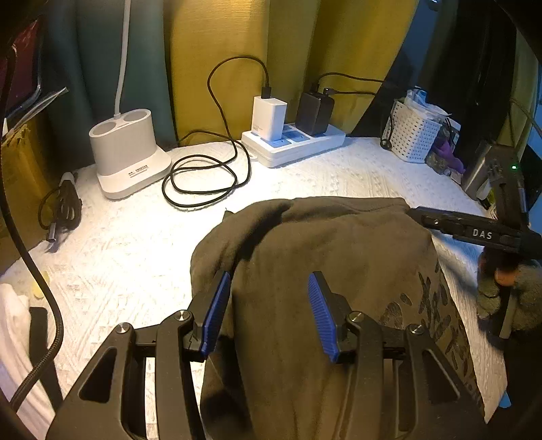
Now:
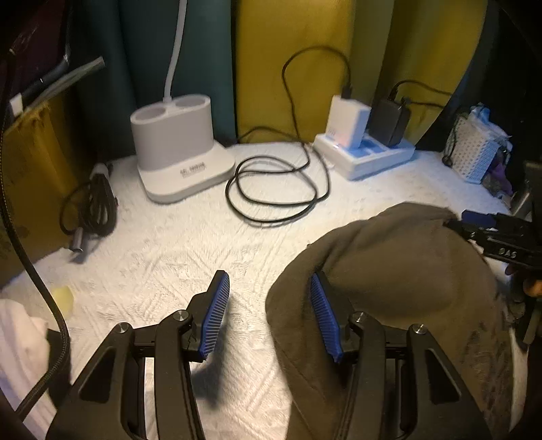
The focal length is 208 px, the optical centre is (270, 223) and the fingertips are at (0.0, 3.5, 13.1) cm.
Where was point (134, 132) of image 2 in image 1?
[92, 144]
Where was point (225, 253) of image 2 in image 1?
[159, 232]
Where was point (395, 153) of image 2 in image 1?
[321, 140]
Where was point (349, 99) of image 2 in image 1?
[268, 97]
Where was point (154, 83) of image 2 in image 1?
[107, 102]
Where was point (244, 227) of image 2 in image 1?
[174, 212]
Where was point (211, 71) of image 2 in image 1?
[151, 88]
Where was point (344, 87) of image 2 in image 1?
[263, 88]
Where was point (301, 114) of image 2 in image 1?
[229, 116]
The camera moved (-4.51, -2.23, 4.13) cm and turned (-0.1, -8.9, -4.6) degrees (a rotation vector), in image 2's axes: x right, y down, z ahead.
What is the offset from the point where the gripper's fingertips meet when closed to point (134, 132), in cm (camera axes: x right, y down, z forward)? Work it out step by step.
Match in image 1: (92, 144)
Lens distortion: too large to triangulate
Depth ≈ 16.1 cm
Right of the camera ≈ -13.6 cm
Down from the camera ≈ -9.1 cm
Offset = (right, down, depth) − fingertips = (-13.6, -9.1, 16.1) − (0.0, 3.5, 13.1) = (-13.6, -12.6, 3.0) cm
Would the fingertips close on that exact spot? no
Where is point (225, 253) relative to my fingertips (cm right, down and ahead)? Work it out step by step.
Match in image 1: (159, 232)
Lens distortion: significant, but it mostly cancels in the depth
Without the rotation = (159, 232) rotated by (0.1, 8.9, 4.6) degrees = (197, 224)
Disparity in y = 224 − 253 = -29 px
Pixels from centre = 224 − 223 = 1 px
Depth = (focal length × move down − pixels from centre × move ahead) ÷ disparity = (208 × (-2.23) − 1 × 4.13) ÷ (-29) = (-463.84 − 4.13) ÷ (-29) = -467.97 ÷ (-29) = 16.1 cm
Right of the camera = (x − centre x) × depth ÷ focal length = (225 − 270) × 16.1 ÷ 208 = -3.5 cm
Down from the camera = (y − centre y) × depth ÷ focal length = (253 − 223) × 16.1 ÷ 208 = 2.3 cm
Offset = (right, down, depth) − fingertips = (-3.5, 2.3, 16.1) − (0.0, 3.5, 13.1) = (-3.5, -1.2, 3.0) cm
Would the fingertips close on that exact spot? no
